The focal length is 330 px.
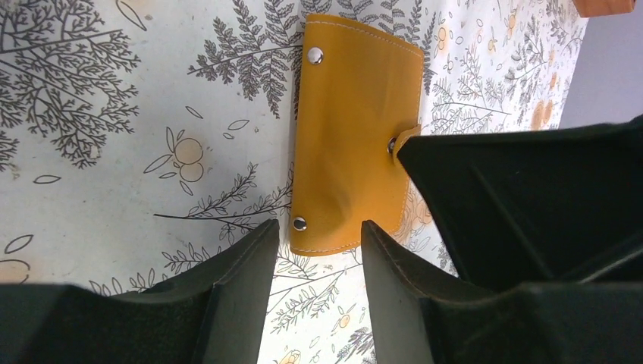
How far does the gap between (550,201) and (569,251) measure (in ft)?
0.049

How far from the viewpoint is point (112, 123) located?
0.326 feet

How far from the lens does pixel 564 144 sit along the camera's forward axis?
0.094 meters

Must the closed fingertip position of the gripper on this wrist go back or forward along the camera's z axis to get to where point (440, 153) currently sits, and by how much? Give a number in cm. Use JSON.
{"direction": "back", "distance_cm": 2.1}

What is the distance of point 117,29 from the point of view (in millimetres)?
95

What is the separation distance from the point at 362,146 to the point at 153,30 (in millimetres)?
95

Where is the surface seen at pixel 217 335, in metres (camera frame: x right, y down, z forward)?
(-0.023, 0.032, 0.069)

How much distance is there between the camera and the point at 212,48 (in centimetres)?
11.4

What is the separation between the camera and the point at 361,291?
0.703 ft

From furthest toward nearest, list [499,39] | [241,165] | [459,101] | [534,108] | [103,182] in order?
[534,108], [499,39], [459,101], [241,165], [103,182]

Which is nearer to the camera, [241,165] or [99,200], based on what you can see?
[99,200]

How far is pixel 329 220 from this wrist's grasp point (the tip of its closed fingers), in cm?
0.9

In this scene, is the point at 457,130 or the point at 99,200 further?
the point at 457,130

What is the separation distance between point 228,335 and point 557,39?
461 mm

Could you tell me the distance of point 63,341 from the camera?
3.3 cm

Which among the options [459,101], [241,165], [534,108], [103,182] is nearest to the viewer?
[103,182]

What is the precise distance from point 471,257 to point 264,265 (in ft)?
0.245

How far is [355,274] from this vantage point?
0.673 feet

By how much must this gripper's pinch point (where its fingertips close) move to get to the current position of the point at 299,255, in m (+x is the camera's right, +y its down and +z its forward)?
(-0.010, 0.017, 0.019)

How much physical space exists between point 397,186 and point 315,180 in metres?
0.058

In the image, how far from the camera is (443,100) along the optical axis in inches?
9.03

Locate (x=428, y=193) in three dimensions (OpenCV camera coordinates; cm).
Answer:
(4.3, 0.3, 13.1)

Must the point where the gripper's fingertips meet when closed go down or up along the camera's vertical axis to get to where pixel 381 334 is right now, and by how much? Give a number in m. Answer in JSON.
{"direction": "down", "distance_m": 0.028}

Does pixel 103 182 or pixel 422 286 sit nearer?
pixel 422 286

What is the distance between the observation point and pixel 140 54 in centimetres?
10.0

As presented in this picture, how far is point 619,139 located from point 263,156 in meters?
0.116

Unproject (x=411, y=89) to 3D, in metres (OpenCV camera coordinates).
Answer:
(0.046, -0.051, 0.171)
